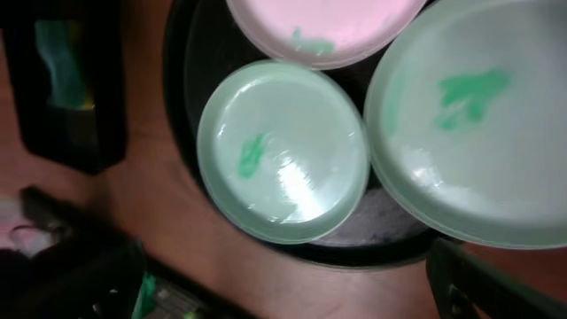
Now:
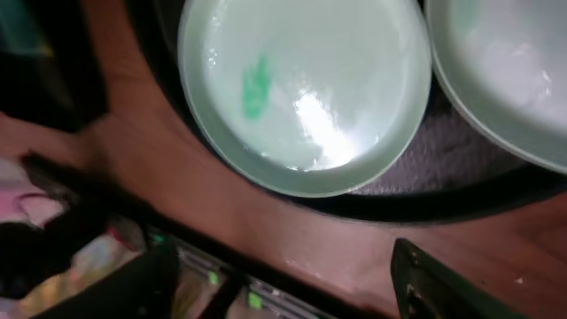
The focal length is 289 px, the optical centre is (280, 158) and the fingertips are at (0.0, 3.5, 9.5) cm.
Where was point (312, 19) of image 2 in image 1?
[295, 117]
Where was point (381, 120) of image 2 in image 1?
[338, 189]
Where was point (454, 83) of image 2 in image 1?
[384, 168]
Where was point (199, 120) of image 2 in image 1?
[205, 174]
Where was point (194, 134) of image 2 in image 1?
[197, 185]
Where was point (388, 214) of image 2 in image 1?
[344, 260]
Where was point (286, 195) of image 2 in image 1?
[264, 241]
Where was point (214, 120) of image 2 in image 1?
[216, 176]
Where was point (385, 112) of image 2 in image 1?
[340, 183]
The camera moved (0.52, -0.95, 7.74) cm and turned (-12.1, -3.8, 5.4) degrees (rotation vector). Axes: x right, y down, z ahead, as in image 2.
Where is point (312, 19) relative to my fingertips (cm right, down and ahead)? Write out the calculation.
In image 1: (295, 117)
Lens distortion: small
Corrected for the turn = (295, 117) rotated by (12.1, 3.8, -5.4) degrees = (309, 49)
Shift in y = 49 - 19 = 30 px
Pixels from centre = 49 - 158 = -109 px
Depth = (focal length * move down - pixels from centre * move ahead) / shift = (289 * (-0.95) - (-109) * 7.74) / 30 = (-274.55 - (-843.66)) / 30 = 569.11 / 30 = 19.0 cm
Right of the camera = (x - centre x) * depth / focal length = (312 - 280) * 19.0 / 289 = 2.1 cm
Down from the camera = (y - centre y) * depth / focal length = (19 - 158) * 19.0 / 289 = -9.1 cm
From the fingertips = (right, down, depth) - fingertips = (2.1, -9.1, 19.0) - (0.0, 3.5, 9.5) = (2.1, -12.6, 9.5) cm
Would the fingertips close on that exact spot? no
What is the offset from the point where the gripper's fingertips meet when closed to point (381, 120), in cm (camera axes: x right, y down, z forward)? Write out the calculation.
In image 1: (338, 189)
Lens distortion: small
Corrected for the turn = (338, 189) rotated by (12.1, 3.8, -5.4) degrees = (358, 121)
Shift in x = 358 - 381 = -23 px
Pixels from centre = 358 - 280 = 78 px
Depth = (focal length * move right - pixels from centre * move ahead) / shift = (289 * 0.52 - 78 * 7.74) / (-23) = (150.28 - 603.72) / (-23) = -453.44 / (-23) = 19.7 cm
Right of the camera = (x - centre x) * depth / focal length = (381 - 280) * 19.7 / 289 = 6.9 cm
Down from the camera = (y - centre y) * depth / focal length = (120 - 158) * 19.7 / 289 = -2.6 cm
From the fingertips = (right, down, depth) - fingertips = (6.9, -2.6, 19.7) - (0.0, 3.5, 9.5) = (6.9, -6.1, 10.2) cm
Would the fingertips close on that exact spot? no
